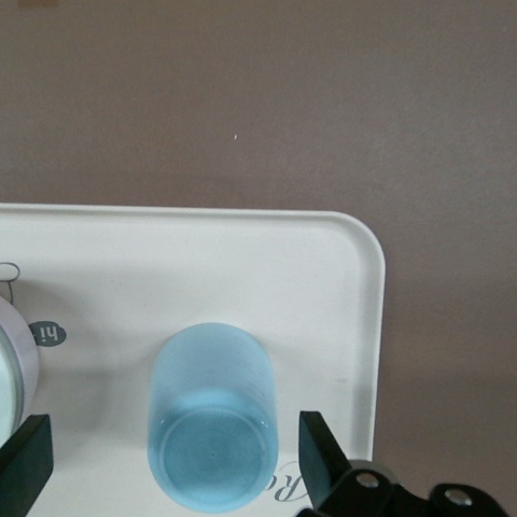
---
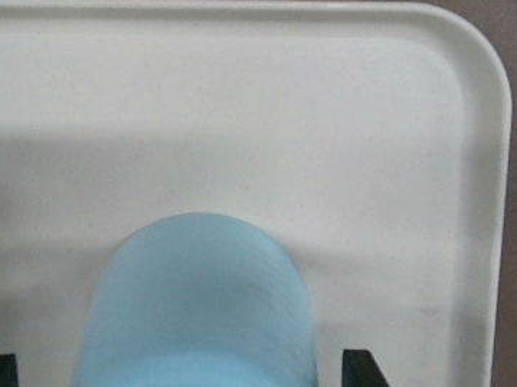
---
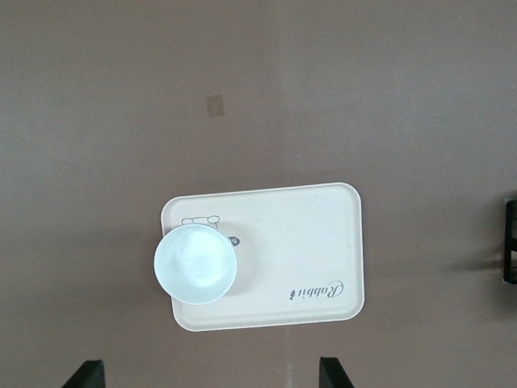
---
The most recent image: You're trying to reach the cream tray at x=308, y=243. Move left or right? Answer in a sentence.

Pretty sure it's right.

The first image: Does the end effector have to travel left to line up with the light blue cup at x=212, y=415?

No.

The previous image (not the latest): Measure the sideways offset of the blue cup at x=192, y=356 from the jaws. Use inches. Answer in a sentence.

I'd say 0.2 in to the right.

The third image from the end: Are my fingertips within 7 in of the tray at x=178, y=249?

Yes.

